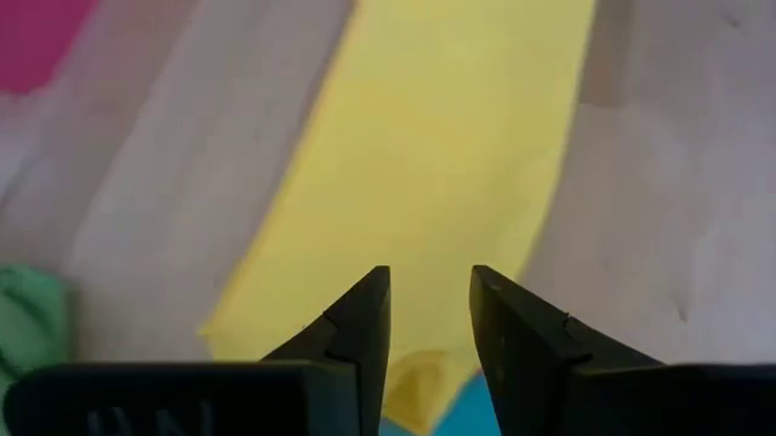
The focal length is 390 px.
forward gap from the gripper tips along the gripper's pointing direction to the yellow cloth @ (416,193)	122 mm
